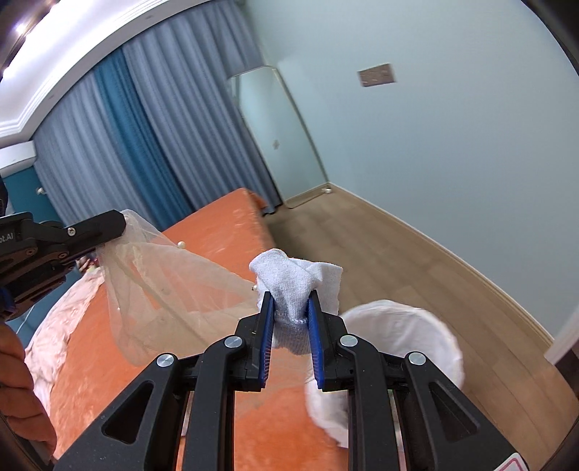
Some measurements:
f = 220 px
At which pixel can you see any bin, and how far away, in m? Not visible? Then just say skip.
x=398, y=326, 0.38 metres
